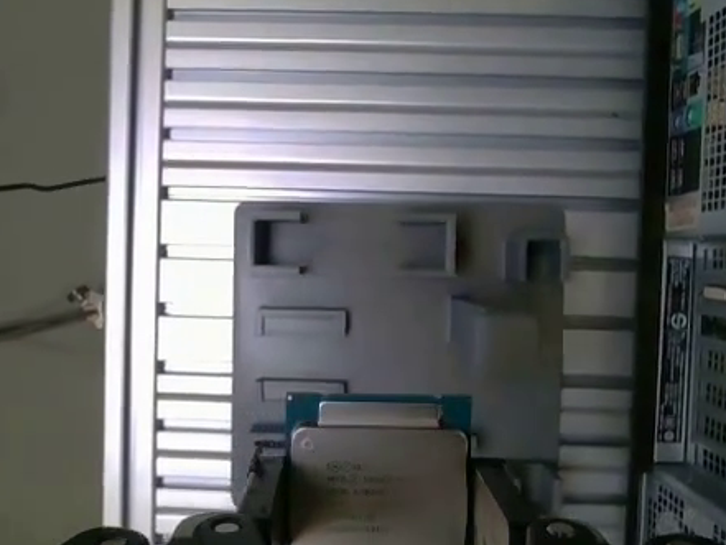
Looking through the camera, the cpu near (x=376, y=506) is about 15.6 centimeters away.
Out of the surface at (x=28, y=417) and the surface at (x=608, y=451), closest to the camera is the surface at (x=608, y=451).
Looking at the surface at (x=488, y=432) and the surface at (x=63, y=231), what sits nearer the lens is the surface at (x=488, y=432).
